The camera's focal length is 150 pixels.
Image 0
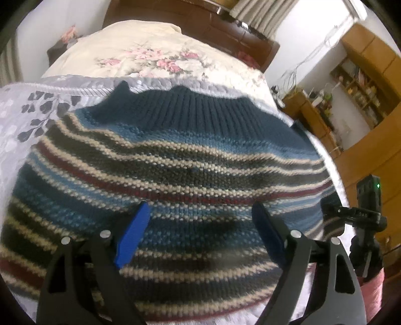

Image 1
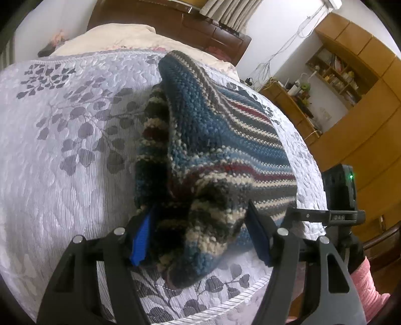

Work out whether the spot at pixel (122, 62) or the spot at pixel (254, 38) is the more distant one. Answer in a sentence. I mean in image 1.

Seen from the camera, of the spot at pixel (122, 62) and the spot at pixel (254, 38) the further one is the spot at pixel (254, 38).

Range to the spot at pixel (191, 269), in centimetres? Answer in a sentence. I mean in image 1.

The z-distance from the camera to the spot at pixel (191, 269) is 7.3 centimetres.

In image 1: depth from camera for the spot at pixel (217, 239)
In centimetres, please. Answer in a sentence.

The distance from the camera to the spot at pixel (217, 239) is 7.9 centimetres.

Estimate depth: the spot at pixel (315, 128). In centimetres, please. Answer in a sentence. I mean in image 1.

Looking through the camera, the spot at pixel (315, 128) is about 148.5 centimetres away.

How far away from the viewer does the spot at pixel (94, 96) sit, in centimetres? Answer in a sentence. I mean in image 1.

Seen from the camera, the spot at pixel (94, 96) lies at a depth of 16.9 centimetres.

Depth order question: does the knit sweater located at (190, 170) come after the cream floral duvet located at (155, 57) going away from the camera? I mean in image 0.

no

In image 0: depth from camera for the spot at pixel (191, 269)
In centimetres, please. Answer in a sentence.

The distance between the lens and the spot at pixel (191, 269) is 9.9 centimetres.

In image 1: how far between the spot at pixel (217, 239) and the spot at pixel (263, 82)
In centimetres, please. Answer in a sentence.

The spot at pixel (217, 239) and the spot at pixel (263, 82) sit about 256.4 centimetres from each other.

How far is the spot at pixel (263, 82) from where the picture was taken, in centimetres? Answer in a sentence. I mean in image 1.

The scene depth at the spot at pixel (263, 82) is 204.2 centimetres.

